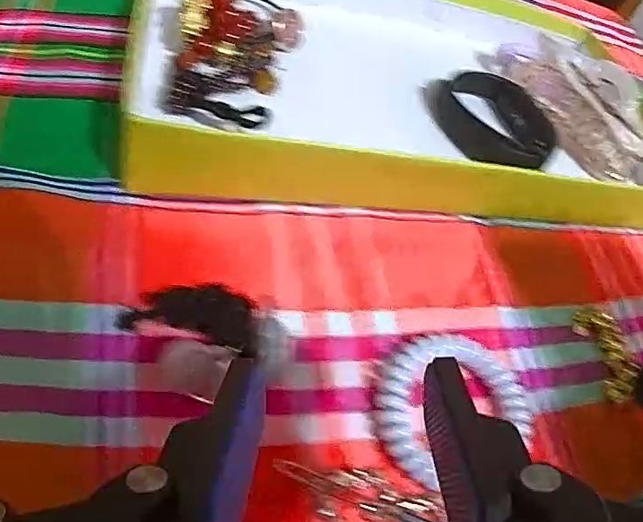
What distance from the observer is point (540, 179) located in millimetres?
207

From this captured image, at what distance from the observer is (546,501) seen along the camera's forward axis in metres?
0.07

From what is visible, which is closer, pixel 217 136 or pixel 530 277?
pixel 217 136

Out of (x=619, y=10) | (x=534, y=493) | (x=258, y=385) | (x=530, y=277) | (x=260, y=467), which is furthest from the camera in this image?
(x=619, y=10)

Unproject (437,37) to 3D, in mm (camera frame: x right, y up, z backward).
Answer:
(67, 131, -301)

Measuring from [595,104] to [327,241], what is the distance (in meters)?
0.17

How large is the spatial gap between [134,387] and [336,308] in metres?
0.07

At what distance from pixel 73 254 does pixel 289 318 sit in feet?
0.24

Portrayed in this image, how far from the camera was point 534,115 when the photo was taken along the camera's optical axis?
0.25 m

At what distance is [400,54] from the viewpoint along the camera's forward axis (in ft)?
0.91

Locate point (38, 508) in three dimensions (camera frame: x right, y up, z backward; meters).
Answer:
(-0.073, -0.065, -0.119)

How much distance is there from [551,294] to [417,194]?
7.0cm

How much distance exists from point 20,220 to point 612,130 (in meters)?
0.26

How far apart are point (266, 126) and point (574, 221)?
0.15 m

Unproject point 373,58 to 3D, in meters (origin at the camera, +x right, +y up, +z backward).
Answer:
(0.026, 0.103, -0.268)

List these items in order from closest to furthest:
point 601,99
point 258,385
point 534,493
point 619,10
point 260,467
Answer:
point 534,493
point 258,385
point 260,467
point 601,99
point 619,10

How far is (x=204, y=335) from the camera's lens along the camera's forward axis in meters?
0.15

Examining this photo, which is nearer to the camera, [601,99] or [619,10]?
[601,99]

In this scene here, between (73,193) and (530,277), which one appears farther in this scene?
(530,277)

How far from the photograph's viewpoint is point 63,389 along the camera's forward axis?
0.14m

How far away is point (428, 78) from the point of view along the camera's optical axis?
10.74 inches

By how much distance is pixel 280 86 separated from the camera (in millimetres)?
233

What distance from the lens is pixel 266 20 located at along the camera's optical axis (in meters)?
0.24
